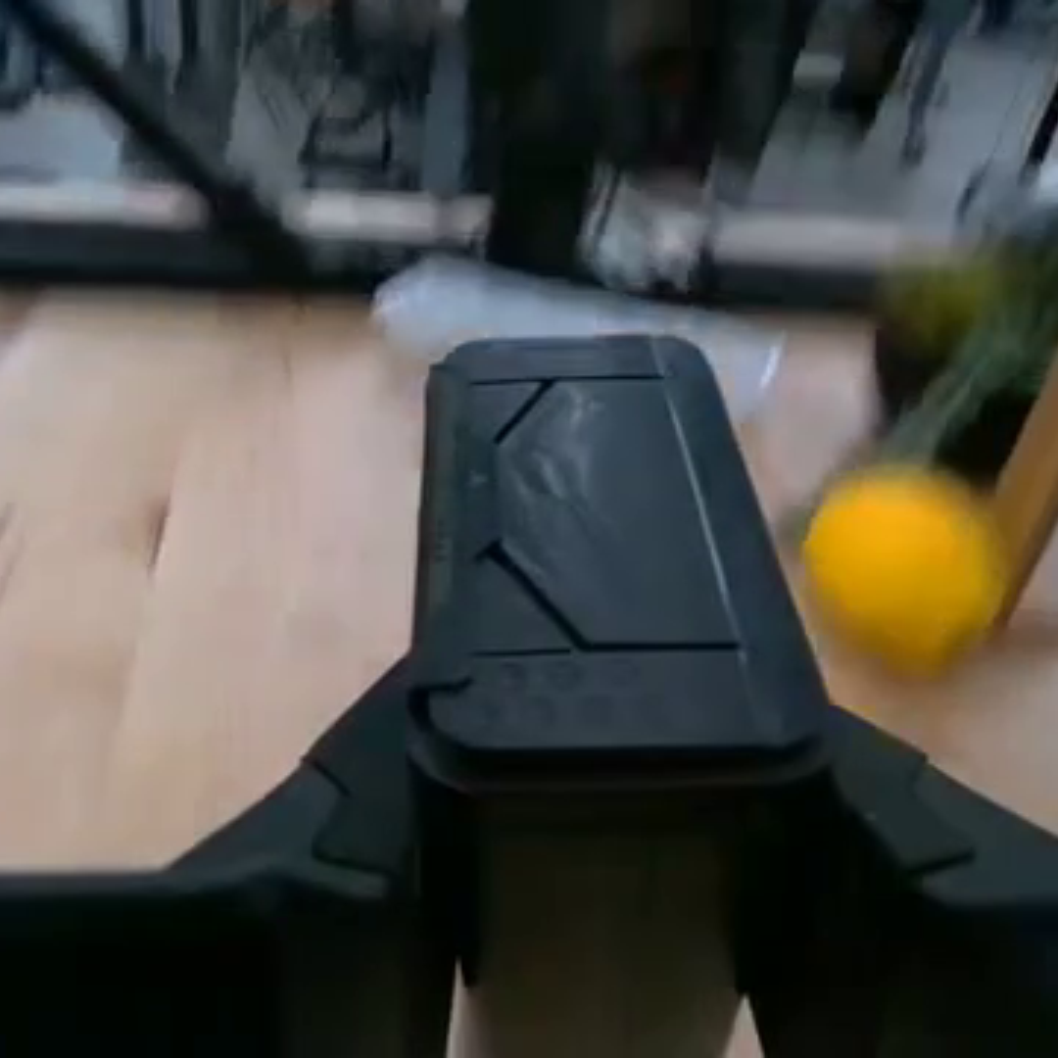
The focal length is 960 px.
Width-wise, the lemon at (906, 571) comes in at 62 mm.
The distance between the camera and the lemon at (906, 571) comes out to 284 mm.
